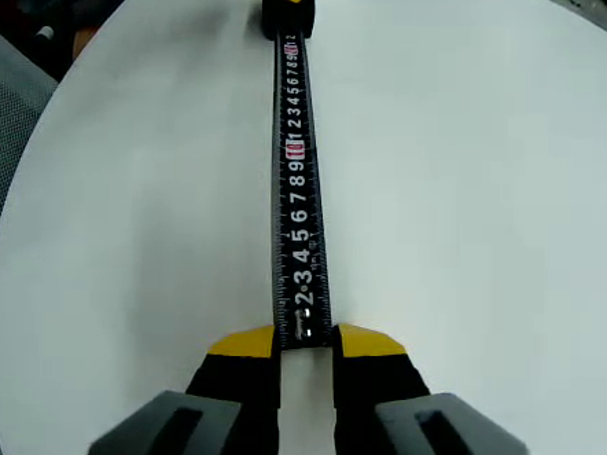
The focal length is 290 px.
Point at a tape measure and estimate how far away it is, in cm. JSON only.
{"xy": [301, 297], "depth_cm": 11.6}
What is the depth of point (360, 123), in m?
0.185
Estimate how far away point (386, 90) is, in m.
0.201
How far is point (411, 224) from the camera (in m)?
0.153
